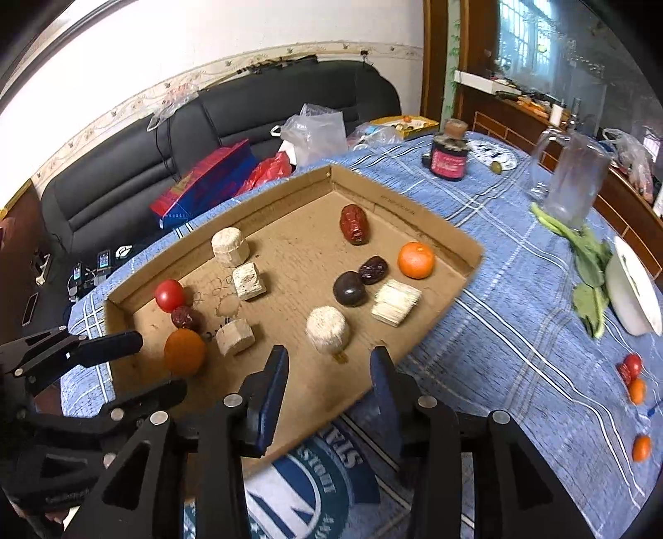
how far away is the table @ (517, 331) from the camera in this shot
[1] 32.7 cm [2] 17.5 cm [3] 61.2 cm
[2] 17.5 cm

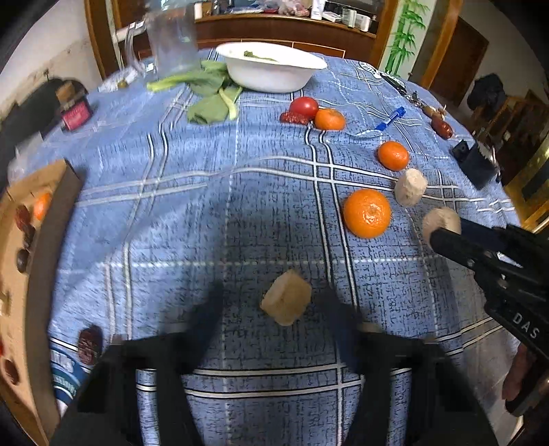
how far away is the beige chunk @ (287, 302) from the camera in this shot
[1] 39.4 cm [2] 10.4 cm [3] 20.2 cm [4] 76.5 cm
[2] 10.4 cm

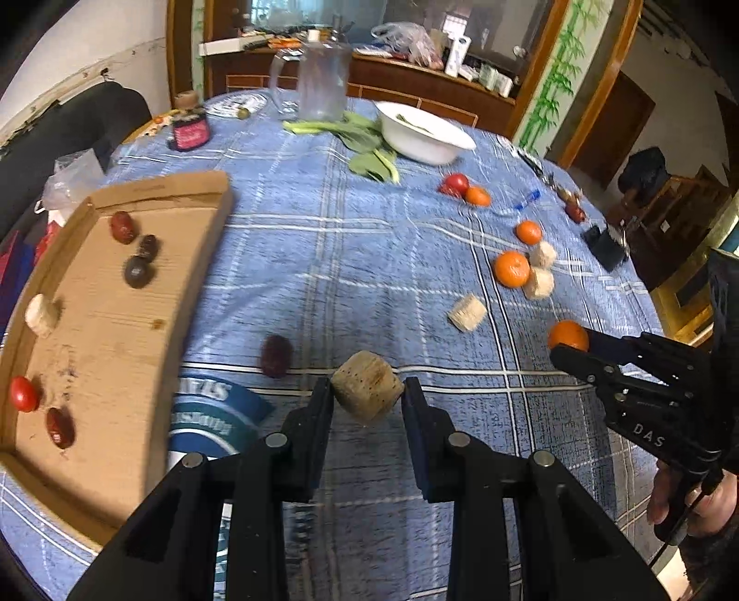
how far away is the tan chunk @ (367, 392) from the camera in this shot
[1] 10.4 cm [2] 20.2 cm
[1] 10.4 cm

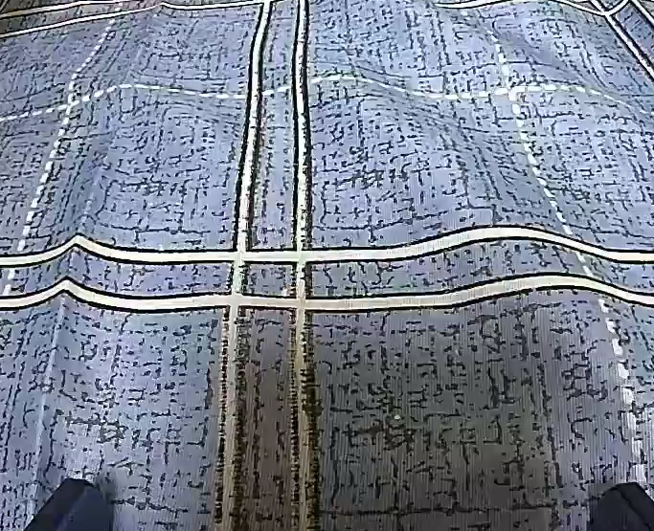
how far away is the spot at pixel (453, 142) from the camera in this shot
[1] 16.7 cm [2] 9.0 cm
[1] 16.7 cm

